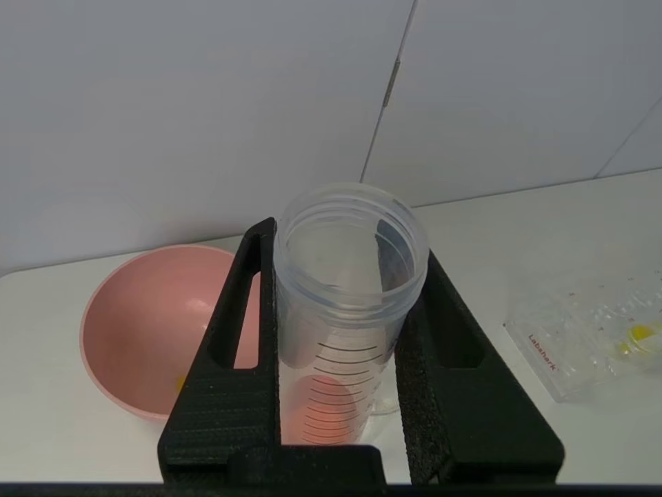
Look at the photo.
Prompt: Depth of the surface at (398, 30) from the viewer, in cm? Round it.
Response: Approximately 37 cm.

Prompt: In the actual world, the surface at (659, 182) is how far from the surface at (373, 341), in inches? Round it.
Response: It's about 30 in.

